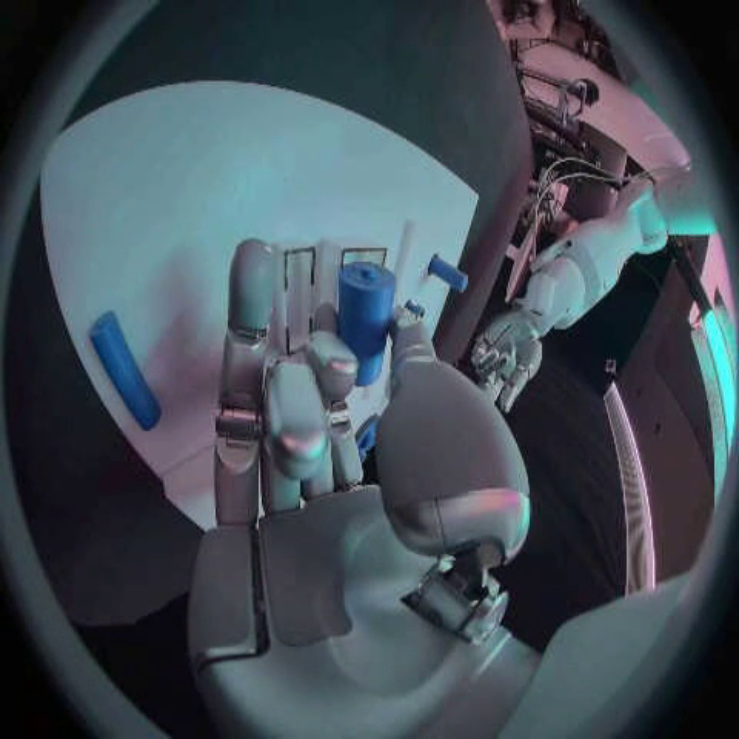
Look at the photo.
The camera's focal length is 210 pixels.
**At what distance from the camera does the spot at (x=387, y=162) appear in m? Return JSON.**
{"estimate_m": 0.113}

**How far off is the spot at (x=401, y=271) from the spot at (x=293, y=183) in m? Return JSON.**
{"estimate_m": 0.123}

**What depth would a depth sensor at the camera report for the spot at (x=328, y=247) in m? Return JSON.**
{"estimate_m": 0.119}

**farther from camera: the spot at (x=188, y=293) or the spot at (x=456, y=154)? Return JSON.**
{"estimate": "spot at (x=456, y=154)"}

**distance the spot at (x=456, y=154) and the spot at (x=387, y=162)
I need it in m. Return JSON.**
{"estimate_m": 0.108}

